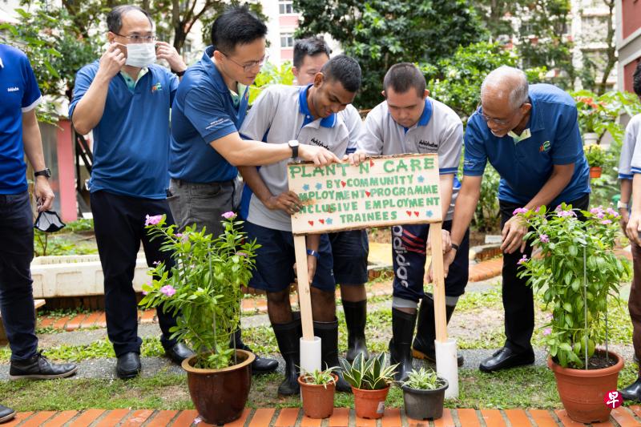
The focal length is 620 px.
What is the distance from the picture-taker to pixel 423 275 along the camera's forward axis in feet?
12.0

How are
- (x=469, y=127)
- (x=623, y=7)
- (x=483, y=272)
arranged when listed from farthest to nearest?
(x=623, y=7)
(x=483, y=272)
(x=469, y=127)

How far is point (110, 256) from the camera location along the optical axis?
151 inches

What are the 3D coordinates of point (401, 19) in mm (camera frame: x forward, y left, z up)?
(14000, -1816, 4373)

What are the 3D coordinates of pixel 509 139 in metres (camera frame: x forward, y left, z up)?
(3.48, -1.06, 0.41)

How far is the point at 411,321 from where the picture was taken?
11.8ft

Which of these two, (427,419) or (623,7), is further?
(623,7)

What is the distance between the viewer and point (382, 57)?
47.9 feet

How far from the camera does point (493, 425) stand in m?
2.94

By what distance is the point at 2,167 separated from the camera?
3596mm

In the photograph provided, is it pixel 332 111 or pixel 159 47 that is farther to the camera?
pixel 159 47

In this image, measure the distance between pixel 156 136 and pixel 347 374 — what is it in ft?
6.22

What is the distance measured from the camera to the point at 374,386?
306 centimetres

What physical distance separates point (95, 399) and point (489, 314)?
10.5ft

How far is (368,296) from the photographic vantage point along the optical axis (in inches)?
234

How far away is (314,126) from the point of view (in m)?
3.39

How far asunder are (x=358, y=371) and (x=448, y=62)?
9.04m

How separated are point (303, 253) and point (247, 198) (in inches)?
21.6

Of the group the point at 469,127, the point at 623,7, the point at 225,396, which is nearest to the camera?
the point at 225,396

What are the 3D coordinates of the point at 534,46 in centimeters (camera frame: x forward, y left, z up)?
(2573, -889, 694)

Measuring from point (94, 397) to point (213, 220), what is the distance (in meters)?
1.20

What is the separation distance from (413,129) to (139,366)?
2.24m
